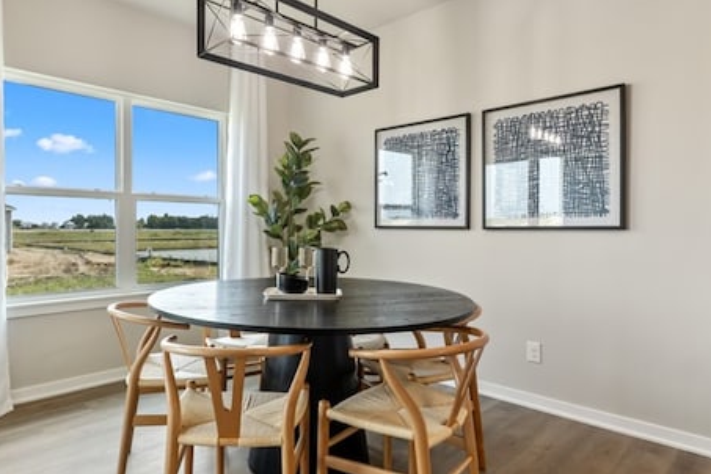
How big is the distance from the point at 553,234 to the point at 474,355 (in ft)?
5.33

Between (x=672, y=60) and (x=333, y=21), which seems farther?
(x=672, y=60)

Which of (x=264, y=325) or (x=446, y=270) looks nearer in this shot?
(x=264, y=325)

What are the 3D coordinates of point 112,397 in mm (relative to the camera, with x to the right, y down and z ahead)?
(-1580, 1041, 2924)

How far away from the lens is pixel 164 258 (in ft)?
11.9

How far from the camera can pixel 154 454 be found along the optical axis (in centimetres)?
223

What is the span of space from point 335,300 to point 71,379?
7.13 feet

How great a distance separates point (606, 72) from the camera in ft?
9.21

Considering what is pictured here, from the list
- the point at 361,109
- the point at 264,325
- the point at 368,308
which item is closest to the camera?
the point at 264,325

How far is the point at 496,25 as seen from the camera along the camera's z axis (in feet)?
10.5

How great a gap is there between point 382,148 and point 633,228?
179cm

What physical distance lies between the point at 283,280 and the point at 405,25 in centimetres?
245

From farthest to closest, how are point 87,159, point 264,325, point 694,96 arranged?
point 87,159 → point 694,96 → point 264,325

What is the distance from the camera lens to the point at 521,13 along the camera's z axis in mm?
3102

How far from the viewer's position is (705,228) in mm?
2544

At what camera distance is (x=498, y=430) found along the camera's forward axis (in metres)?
2.72

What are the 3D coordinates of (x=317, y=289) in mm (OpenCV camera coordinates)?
(-180, 238, 2143)

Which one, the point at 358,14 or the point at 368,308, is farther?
the point at 358,14

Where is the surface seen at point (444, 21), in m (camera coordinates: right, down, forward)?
(0.62, -1.54, 3.44)

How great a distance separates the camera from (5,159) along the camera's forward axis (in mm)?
2749

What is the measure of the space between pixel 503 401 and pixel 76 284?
9.85 feet

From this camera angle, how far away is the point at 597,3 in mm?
2840

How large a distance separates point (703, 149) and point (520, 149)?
2.94 ft
